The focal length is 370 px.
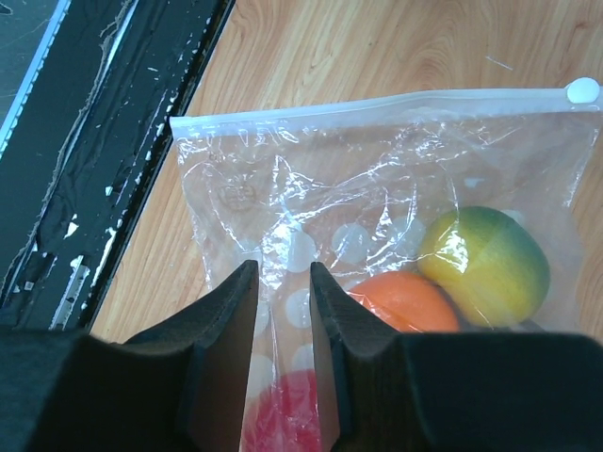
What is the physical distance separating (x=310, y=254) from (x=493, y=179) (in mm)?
146

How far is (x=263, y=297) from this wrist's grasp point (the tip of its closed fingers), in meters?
0.133

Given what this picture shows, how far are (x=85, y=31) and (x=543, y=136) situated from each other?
1.221 feet

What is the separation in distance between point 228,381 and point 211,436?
14mm

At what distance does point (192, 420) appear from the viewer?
0.063 meters

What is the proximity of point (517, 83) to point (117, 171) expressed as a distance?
31.9 centimetres

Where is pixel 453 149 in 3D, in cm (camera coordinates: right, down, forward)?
(11.4, -5.5, 26.8)

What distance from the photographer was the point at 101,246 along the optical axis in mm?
290

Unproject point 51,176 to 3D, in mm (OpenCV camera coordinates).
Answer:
(-201, -38, 294)

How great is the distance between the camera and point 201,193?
28.6cm

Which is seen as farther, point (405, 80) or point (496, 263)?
point (405, 80)

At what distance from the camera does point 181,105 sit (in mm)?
295

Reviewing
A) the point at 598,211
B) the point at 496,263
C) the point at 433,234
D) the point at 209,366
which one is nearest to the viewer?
the point at 209,366

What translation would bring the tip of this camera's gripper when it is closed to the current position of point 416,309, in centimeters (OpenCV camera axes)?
(7.5, 3.1, 6.4)

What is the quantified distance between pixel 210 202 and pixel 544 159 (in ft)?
0.826

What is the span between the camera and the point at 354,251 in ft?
0.896

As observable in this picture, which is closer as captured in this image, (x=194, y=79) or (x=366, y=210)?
(x=366, y=210)

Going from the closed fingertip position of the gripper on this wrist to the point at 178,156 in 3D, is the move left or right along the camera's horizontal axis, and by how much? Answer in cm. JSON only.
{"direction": "left", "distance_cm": 8.9}

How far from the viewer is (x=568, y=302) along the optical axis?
259 mm

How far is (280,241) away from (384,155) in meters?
0.101

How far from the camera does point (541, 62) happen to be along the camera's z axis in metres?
0.273

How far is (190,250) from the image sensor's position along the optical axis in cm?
28.3

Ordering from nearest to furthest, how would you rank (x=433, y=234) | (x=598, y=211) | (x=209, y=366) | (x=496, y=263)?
(x=209, y=366) < (x=496, y=263) < (x=433, y=234) < (x=598, y=211)

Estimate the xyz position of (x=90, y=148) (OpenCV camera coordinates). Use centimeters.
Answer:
(-17.0, -6.1, 29.7)

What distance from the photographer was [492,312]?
0.200 meters

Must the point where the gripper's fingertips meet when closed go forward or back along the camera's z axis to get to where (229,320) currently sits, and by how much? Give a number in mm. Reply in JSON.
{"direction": "back", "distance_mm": 61}

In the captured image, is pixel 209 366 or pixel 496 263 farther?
pixel 496 263
